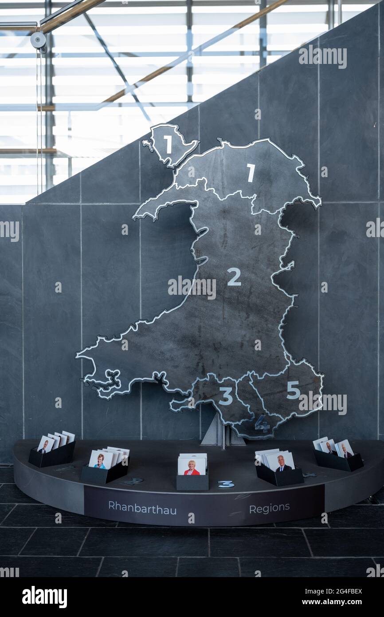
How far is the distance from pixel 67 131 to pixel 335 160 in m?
2.67

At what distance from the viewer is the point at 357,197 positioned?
17.9 feet

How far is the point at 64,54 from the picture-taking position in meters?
5.36

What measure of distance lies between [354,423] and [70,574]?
10.7 feet

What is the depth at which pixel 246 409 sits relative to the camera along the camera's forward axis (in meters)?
4.75

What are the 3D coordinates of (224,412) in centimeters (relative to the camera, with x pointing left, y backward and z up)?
(-28, -475, -90)

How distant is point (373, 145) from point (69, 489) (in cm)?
426

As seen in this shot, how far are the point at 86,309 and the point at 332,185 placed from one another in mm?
2746

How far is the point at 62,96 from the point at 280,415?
145 inches

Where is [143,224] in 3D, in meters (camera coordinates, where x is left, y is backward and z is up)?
(0.49, -5.46, 0.84)

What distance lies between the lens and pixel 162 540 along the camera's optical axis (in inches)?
150

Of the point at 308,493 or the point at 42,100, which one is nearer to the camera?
the point at 308,493

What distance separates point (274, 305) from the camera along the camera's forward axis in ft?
15.8

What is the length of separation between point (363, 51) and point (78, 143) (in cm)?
297

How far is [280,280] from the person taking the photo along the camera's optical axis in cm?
543

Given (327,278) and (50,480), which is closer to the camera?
(50,480)

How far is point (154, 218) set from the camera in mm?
4840

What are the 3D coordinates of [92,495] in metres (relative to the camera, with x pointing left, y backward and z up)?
(0.76, -4.19, -1.43)

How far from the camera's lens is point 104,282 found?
550 centimetres

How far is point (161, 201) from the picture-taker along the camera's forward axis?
4.78 meters

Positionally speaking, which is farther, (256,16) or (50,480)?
(256,16)
